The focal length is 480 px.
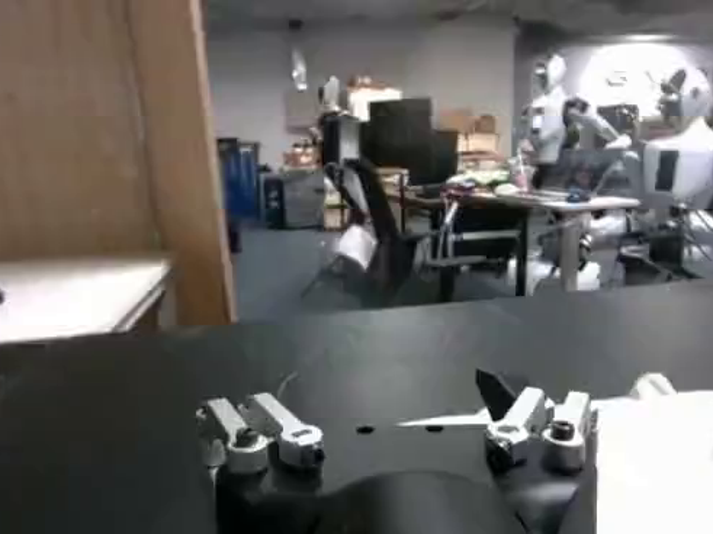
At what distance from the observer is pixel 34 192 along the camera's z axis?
4.204 feet

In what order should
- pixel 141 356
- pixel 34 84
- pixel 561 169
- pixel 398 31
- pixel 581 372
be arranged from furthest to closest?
pixel 398 31 → pixel 561 169 → pixel 34 84 → pixel 141 356 → pixel 581 372

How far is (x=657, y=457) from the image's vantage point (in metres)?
0.30

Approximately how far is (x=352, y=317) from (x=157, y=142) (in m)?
0.91

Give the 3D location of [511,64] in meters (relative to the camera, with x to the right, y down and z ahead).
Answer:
(2.005, -2.608, 6.098)

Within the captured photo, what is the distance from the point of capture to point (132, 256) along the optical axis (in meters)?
1.17

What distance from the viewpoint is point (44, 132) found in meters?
1.26

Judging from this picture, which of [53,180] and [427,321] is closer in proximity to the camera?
[427,321]

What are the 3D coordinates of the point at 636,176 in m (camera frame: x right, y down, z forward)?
(1.226, -0.397, 2.054)

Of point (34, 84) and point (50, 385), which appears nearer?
point (50, 385)

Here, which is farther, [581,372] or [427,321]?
[427,321]

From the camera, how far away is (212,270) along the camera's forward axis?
112.2 cm

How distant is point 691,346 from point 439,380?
0.28 metres

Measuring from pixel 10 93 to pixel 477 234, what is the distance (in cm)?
339.8

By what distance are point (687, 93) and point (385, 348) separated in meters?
2.02

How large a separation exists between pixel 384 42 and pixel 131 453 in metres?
6.60

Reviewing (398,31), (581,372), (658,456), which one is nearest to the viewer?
(658,456)

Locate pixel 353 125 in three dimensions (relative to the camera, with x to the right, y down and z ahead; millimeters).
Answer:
(-17, -1000, 3386)

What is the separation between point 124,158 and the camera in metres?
1.33

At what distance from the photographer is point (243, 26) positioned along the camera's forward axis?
6250mm

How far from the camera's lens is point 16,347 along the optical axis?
1.939ft

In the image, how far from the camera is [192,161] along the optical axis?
1.08m

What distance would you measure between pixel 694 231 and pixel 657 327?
4.316ft
